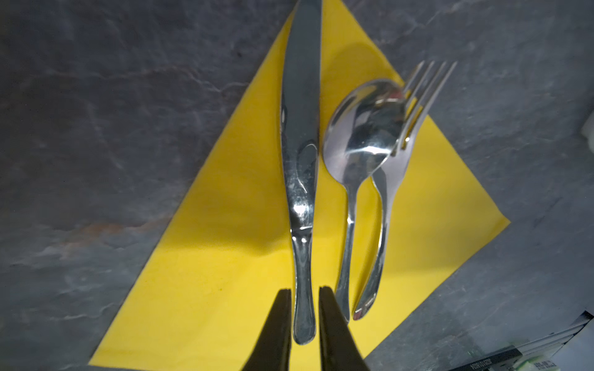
(1) If this picture were projected onto a screen, which side would the thin bright yellow paper napkin at [188, 322] be on for the audience in front: left or right?
Solution: left
(2) If this image were projected onto a see-through screen, is the thin bright yellow paper napkin at [188, 322] on the left or right for viewers on the projector's side?
Solution: left
